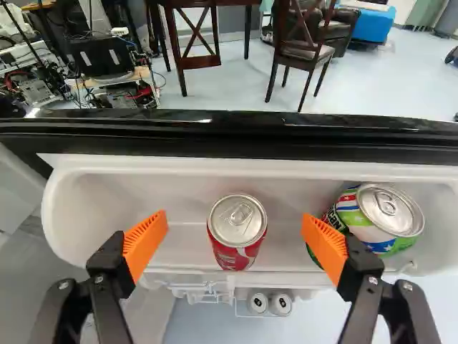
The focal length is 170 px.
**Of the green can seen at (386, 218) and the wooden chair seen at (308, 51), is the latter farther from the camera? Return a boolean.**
true

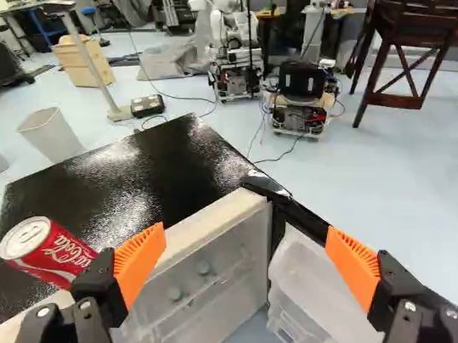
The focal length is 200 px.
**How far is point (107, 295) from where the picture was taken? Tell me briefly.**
The distance between the lens and point (107, 295) is 0.11 meters.

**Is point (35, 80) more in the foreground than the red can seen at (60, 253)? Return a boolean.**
false

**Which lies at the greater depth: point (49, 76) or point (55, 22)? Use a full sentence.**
Ranking point (49, 76) and point (55, 22) by depth, the farther comes out as point (55, 22).

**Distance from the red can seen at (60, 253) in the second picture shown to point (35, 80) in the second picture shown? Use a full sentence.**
The Euclidean distance from point (35, 80) in the second picture shown to the red can seen at (60, 253) in the second picture shown measures 5.23 meters.

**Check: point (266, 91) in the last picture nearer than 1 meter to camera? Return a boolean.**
false

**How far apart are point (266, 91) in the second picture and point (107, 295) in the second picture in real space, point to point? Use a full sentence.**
A string stretched from point (266, 91) in the second picture to point (107, 295) in the second picture would measure 1.73 meters.

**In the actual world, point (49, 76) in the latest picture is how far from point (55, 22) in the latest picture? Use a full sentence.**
The real-world distance between point (49, 76) in the latest picture and point (55, 22) in the latest picture is approximately 2.37 meters.

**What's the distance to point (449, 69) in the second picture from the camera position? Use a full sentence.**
Point (449, 69) in the second picture sits 2.46 meters from the camera.

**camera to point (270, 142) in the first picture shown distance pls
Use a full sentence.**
The camera's distance to point (270, 142) in the first picture shown comes out to 0.13 meters.

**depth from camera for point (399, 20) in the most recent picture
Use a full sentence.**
From where the picture was taken, point (399, 20) in the most recent picture is about 1.24 meters away.

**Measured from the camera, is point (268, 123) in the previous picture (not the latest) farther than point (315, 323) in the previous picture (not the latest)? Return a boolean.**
false

